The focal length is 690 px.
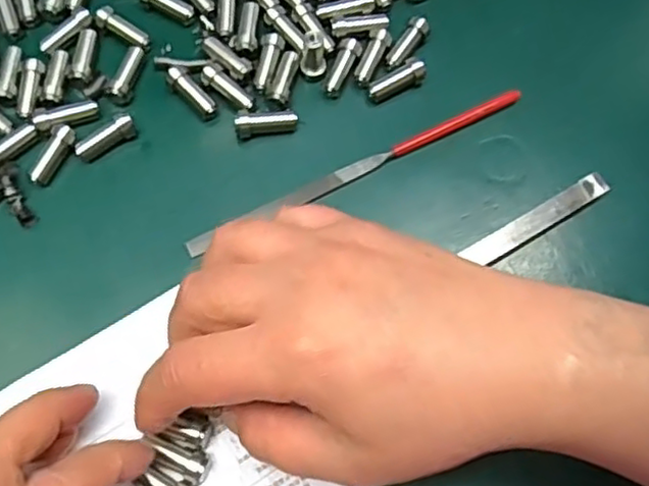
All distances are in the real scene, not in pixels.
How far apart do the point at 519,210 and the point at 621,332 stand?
0.314ft

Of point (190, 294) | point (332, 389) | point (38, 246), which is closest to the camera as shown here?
point (332, 389)

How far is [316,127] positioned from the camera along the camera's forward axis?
30.7 cm

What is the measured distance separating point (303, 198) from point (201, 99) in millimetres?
63

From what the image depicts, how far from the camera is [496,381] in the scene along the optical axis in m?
0.202

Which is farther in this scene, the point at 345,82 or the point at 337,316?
the point at 345,82

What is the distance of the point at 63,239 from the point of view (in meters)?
0.290

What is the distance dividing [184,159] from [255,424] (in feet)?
0.413

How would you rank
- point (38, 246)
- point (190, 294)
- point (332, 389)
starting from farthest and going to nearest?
point (38, 246) → point (190, 294) → point (332, 389)

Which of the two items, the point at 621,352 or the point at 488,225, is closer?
the point at 621,352

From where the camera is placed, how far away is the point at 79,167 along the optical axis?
0.971ft

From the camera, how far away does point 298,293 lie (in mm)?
207

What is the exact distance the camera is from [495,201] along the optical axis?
29.6 centimetres

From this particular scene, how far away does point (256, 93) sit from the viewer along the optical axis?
305 mm

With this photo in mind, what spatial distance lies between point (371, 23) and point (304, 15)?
0.103 ft

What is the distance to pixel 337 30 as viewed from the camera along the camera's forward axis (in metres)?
0.311

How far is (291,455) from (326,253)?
6.7 centimetres

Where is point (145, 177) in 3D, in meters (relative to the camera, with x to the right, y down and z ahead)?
(-0.078, -0.029, 0.299)

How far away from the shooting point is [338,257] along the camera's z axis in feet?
0.710

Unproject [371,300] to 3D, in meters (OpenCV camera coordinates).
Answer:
(0.014, 0.017, 0.205)

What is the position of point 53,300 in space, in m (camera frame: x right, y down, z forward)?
(-0.111, 0.023, 0.283)

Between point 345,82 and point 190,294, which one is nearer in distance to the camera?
point 190,294

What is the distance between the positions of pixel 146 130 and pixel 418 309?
16.0cm
